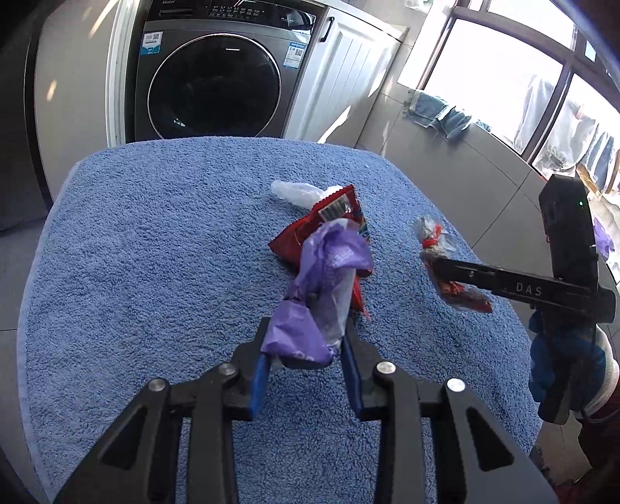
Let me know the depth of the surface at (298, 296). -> 10.2 centimetres
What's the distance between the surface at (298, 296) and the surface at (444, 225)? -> 35.6 centimetres
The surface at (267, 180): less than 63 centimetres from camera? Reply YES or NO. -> YES
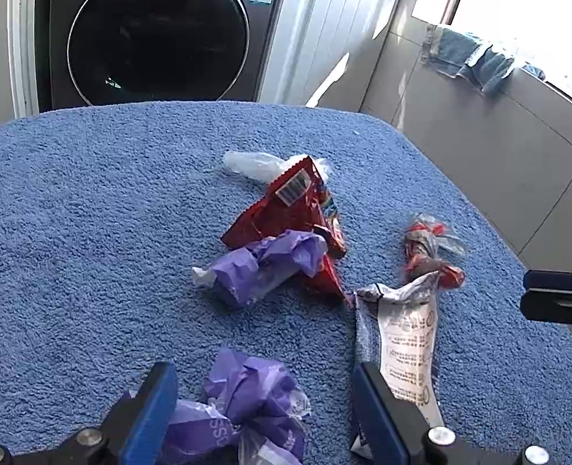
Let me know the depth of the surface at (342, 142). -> 43.9 centimetres
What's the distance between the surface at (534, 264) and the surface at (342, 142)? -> 61.5 centimetres
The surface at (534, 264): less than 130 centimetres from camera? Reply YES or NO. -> YES
